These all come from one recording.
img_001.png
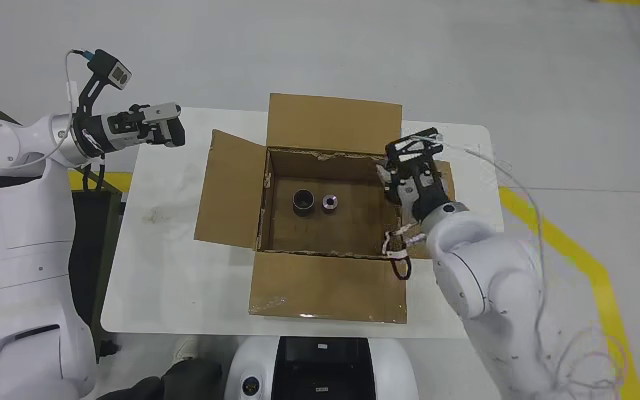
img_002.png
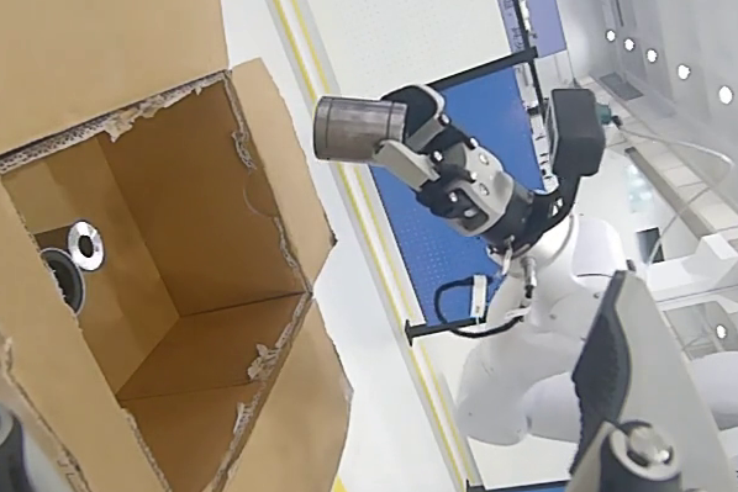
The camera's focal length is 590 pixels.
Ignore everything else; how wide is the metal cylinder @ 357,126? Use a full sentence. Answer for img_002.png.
The true width of the metal cylinder @ 357,126 is 0.069 meters.
